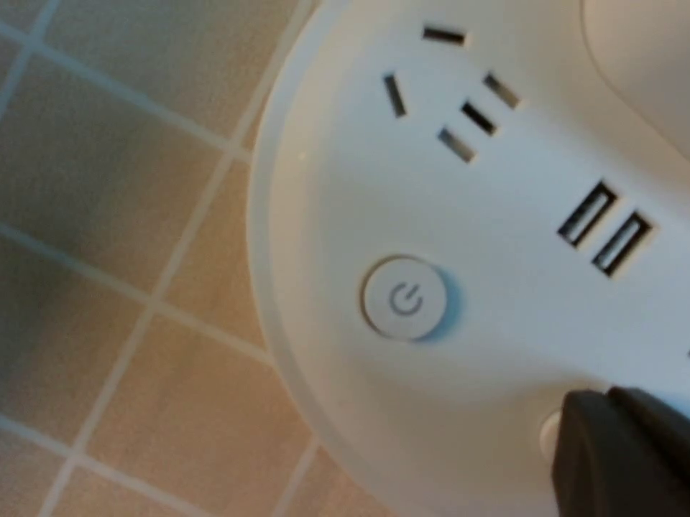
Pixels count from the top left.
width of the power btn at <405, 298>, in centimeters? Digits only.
1.5

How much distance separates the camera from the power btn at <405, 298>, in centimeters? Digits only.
11.5

